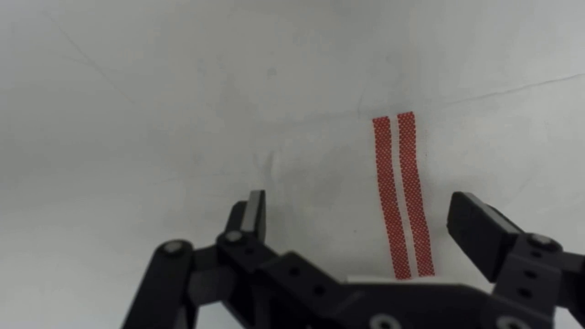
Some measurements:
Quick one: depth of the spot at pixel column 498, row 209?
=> 20.8 cm
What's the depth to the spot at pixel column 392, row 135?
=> 19.5 cm
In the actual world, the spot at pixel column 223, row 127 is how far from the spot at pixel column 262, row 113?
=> 2.3 cm
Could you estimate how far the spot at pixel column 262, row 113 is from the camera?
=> 18.7 cm
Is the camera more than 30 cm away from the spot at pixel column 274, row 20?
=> Nope
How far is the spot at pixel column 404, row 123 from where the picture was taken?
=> 19.4 cm
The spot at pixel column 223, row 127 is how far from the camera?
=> 18.6 cm
